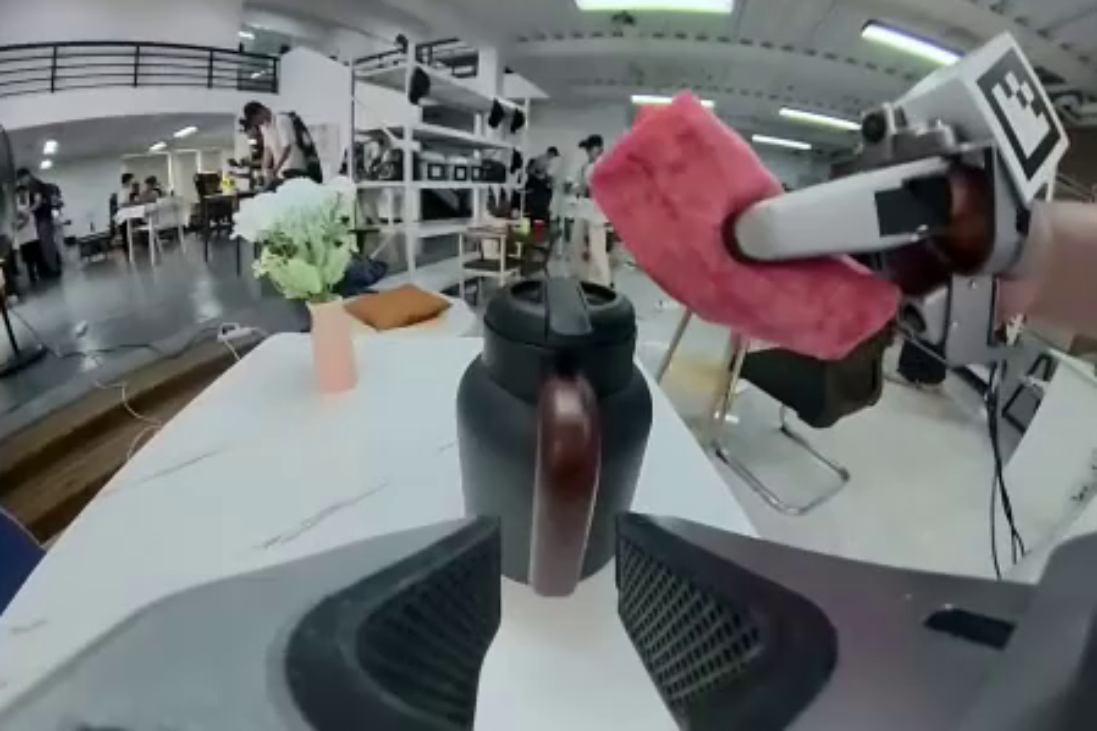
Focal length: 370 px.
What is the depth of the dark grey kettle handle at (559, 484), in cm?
14.6
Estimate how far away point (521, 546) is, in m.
0.222
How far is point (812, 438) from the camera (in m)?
1.640
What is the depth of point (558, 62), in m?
4.261
